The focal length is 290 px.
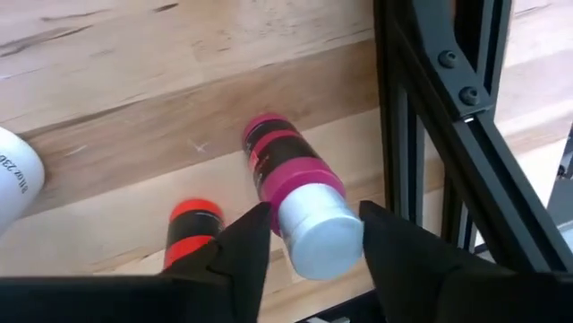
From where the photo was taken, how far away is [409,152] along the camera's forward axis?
0.193 m

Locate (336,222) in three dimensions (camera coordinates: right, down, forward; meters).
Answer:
(0.014, 0.019, 0.092)

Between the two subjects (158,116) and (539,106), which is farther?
(539,106)

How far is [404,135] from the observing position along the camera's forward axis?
18.6cm

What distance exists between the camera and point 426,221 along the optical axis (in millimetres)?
254

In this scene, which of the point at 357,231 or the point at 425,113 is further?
the point at 425,113

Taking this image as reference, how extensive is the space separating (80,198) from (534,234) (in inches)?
8.99

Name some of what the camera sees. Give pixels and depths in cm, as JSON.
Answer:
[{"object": "pink paint bottle", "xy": [291, 194], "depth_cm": 10.5}]

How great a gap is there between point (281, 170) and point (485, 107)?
9.6cm

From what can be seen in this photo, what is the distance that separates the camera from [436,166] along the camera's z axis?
228mm

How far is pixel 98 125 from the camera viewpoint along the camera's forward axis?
15.2 centimetres

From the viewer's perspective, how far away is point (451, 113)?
12.9 cm

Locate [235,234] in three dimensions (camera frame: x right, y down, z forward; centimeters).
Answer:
(-1.5, 1.9, 7.6)

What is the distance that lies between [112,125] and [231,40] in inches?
3.06

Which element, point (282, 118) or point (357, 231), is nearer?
point (357, 231)

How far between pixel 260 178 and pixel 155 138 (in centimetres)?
7.9

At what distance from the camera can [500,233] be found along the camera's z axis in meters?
0.122

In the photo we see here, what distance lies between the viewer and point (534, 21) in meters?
0.191
